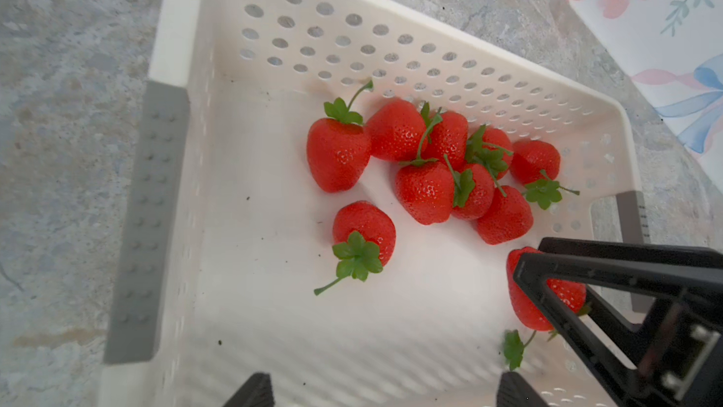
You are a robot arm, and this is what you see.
The along-axis distance from the fingertips to the white basket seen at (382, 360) works out to 81 mm.
The axial distance from the jaws to the red strawberry seen at (504, 223) is 145 mm.
To grasp the red strawberry seen at (504, 223), the jaws have to slide right.
